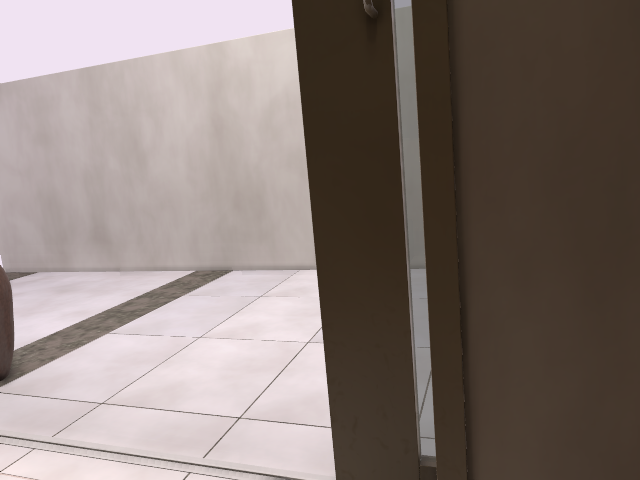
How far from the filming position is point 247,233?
3277mm

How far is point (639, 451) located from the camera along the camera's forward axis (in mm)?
726

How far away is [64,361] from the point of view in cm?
195.2

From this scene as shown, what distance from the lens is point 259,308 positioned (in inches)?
95.60

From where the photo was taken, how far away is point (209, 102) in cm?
318.7

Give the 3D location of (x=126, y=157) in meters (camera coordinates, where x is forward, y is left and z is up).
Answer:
(3.480, 1.390, 0.593)

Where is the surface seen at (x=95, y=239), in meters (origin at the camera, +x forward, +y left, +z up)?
(3.713, 1.721, 0.004)

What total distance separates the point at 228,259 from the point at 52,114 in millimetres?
1757

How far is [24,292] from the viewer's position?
3.268 meters

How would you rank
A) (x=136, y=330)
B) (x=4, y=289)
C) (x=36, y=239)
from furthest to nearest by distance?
(x=36, y=239), (x=136, y=330), (x=4, y=289)

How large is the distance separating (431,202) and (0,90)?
13.592 ft

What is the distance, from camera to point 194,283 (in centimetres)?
309.2

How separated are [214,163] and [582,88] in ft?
9.265

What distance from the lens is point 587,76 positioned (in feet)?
2.161

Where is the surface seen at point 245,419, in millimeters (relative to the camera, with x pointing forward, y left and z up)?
(1381, 212, -512)

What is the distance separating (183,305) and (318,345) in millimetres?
1031

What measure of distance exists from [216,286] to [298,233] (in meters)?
0.622

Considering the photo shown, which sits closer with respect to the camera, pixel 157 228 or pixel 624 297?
pixel 624 297

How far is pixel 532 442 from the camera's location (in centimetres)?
77.6

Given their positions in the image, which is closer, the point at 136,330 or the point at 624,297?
the point at 624,297

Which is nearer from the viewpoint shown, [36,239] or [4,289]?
[4,289]

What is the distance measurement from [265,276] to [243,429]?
180.2 cm

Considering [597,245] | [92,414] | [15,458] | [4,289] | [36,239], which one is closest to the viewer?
[597,245]
